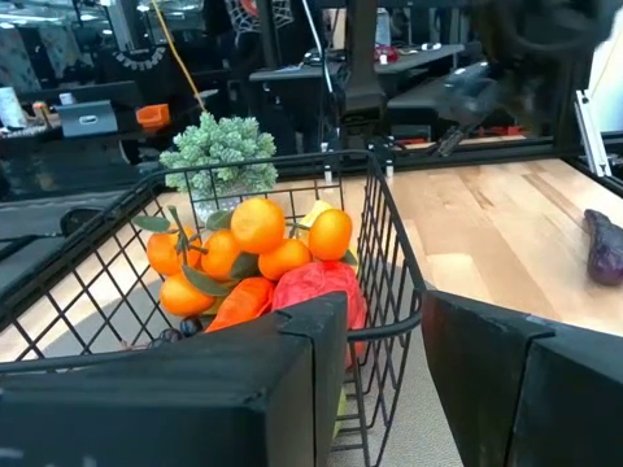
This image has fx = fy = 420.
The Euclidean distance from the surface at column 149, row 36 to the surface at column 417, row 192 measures 96.9 in.
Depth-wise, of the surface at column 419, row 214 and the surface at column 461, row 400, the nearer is the surface at column 461, row 400.
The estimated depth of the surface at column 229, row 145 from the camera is 21.1 in.
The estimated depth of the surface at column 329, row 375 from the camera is 2.8 in.
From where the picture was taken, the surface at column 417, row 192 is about 24.5 in away.
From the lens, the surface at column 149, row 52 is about 93.5 in away.
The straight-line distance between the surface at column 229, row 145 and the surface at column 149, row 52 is 85.8 in.
